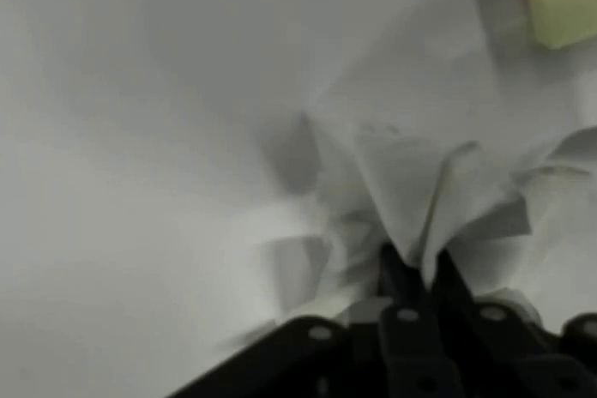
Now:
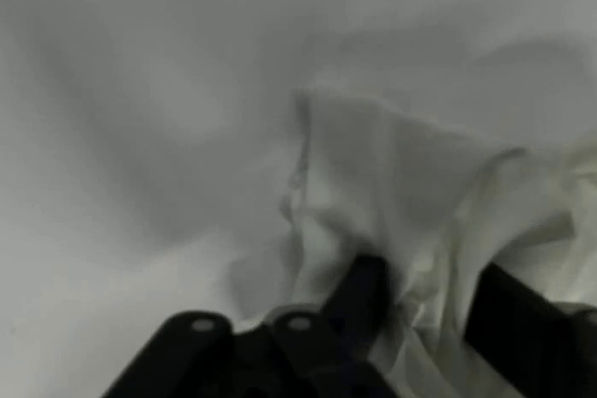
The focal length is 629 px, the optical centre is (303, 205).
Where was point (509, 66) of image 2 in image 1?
[180, 168]
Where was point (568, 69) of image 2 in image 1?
[235, 183]
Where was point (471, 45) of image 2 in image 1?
[145, 143]
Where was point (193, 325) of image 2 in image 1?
on the gripper
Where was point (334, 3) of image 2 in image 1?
[15, 78]
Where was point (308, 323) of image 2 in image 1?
on the gripper
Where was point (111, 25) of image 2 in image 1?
out of view
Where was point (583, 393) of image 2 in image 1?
on the gripper
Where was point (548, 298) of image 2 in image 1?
on the gripper
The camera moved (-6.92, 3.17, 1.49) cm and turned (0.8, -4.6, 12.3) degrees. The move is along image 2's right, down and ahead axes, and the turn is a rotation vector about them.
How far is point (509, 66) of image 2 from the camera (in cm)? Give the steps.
In image 1: (180, 168)
Lens distortion: small
Corrected for the turn = (180, 168) rotated by (-0.8, 4.6, -12.3) degrees = (227, 198)
Disparity in x = 227 - 509 = -282 px
Pixels from centre = 227 - 303 = -76 px
Depth = (focal length * move right - pixels from centre * move ahead) / disparity = (629 * (-6.92) - (-76) * 1.49) / (-282) = (-4352.68 - (-113.24)) / (-282) = -4239.44 / (-282) = 15.0 cm
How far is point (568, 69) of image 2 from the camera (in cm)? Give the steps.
In image 1: (235, 183)
Lens distortion: small
Corrected for the turn = (235, 183) rotated by (-0.8, 4.6, -12.3) degrees = (283, 201)
Disparity in x = 283 - 568 = -285 px
Pixels from centre = 283 - 303 = -20 px
Depth = (focal length * move right - pixels from centre * move ahead) / disparity = (629 * (-6.92) - (-20) * 1.49) / (-285) = (-4352.68 - (-29.8)) / (-285) = -4322.88 / (-285) = 15.2 cm
